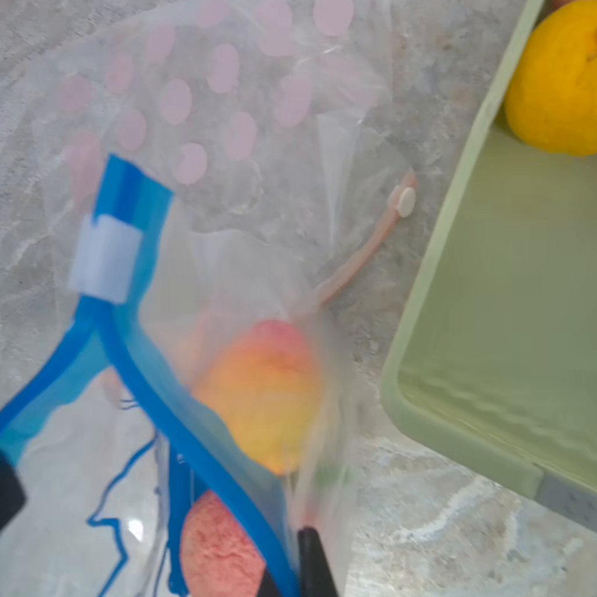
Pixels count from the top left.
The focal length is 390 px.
The distance between the lens and the white slider at column 105, row 259 is 3.3in.
The breadth of the white slider at column 105, row 259 is about 0.5in.
